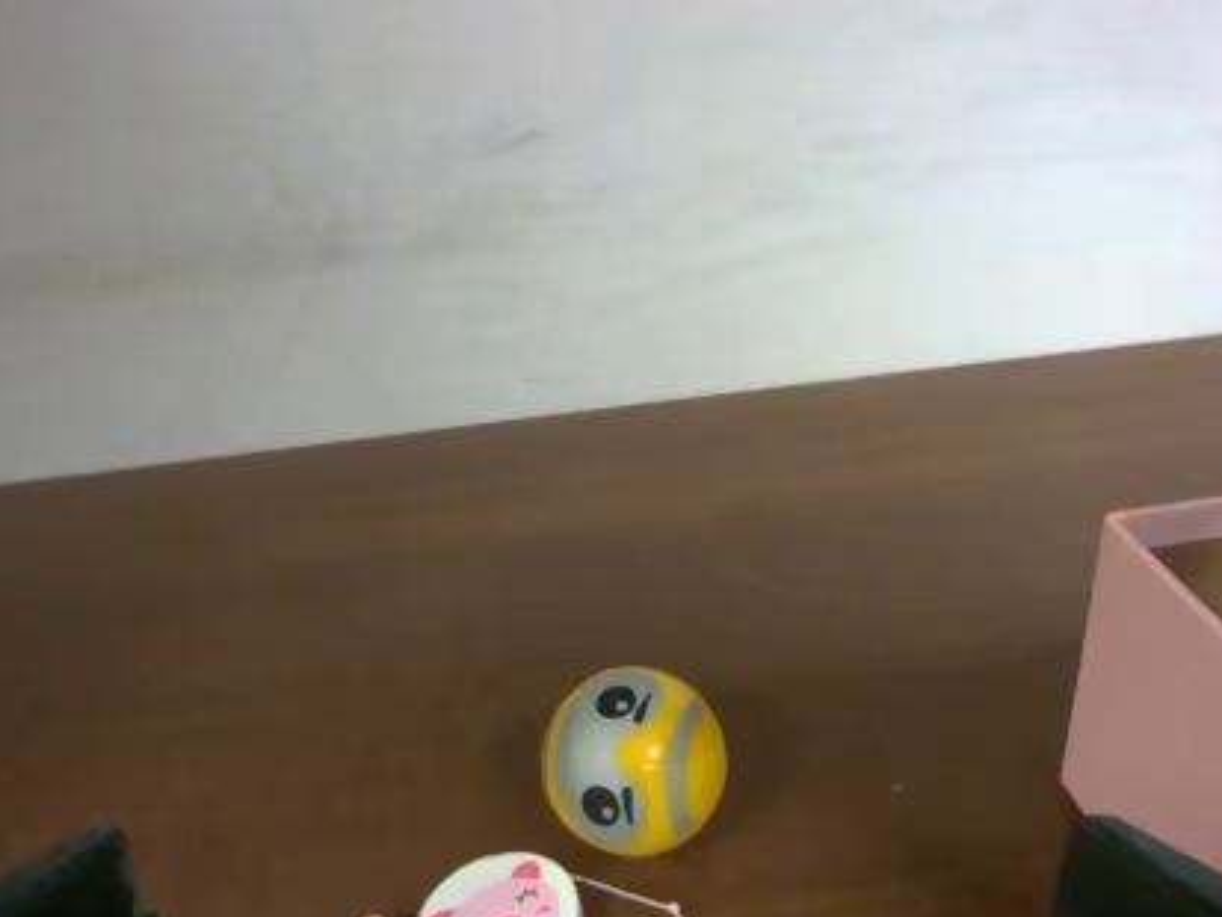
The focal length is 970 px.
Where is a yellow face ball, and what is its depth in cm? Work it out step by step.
Pixel: (637, 738)
Edges: (593, 844), (676, 677)
Size in the image = √((676 - 593)² + (844 - 677)²) = 186 px
Real size ≈ 5.6 cm
Distance from the camera = focal length × real size / size in the image = 970 × 5.6 / 186 = 29.2 cm
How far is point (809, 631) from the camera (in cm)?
40.4
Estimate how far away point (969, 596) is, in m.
0.410
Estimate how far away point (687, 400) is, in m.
0.636
